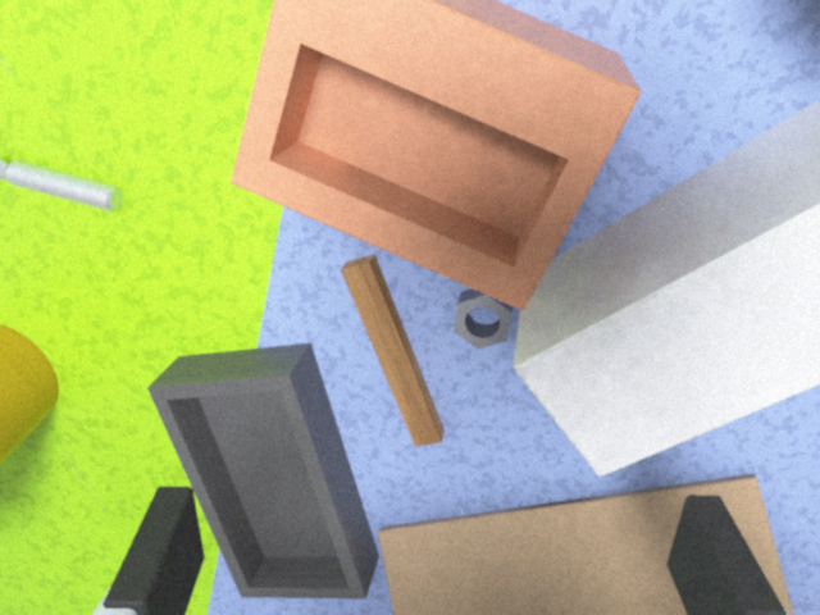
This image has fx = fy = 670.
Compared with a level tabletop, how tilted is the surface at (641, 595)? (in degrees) 30
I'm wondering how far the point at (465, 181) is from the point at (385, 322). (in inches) 2.8
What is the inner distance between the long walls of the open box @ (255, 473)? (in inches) 1.6
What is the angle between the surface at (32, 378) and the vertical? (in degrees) 5
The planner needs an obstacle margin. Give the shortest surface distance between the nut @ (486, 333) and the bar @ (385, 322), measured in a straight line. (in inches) 0.7
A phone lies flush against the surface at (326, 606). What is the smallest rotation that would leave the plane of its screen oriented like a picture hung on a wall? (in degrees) 90
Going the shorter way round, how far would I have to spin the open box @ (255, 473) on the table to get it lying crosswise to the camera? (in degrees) 77
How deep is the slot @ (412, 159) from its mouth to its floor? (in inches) 0.7
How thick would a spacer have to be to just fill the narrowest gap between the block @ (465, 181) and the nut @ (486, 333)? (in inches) 0.9
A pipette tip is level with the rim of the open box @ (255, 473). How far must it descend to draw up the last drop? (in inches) 0.6
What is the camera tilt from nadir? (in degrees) 29
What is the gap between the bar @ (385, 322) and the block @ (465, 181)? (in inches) 1.2
